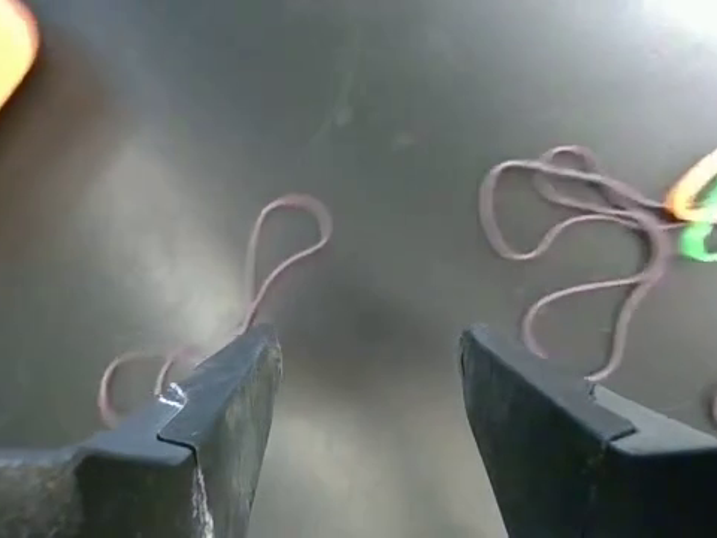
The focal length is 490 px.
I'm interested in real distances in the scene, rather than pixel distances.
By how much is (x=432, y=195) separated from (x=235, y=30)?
0.431 ft

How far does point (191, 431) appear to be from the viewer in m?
0.060

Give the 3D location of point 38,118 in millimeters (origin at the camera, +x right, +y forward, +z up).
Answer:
(-165, 237, 77)

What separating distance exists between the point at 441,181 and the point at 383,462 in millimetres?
138

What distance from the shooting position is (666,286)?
237mm

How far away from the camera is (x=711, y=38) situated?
248 mm

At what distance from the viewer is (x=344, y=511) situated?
22.7cm

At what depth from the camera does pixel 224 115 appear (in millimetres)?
240

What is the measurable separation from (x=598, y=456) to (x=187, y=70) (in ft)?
0.815

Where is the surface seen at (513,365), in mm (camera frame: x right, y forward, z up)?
(26, 83, -16)

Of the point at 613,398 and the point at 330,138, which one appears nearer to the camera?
the point at 613,398

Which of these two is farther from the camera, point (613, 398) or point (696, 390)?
point (696, 390)

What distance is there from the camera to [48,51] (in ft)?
0.789

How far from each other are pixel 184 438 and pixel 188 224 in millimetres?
193

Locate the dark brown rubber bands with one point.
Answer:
(663, 250)

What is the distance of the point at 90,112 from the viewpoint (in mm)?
238

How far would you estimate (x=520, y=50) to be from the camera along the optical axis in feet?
0.806

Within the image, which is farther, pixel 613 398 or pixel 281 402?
pixel 281 402
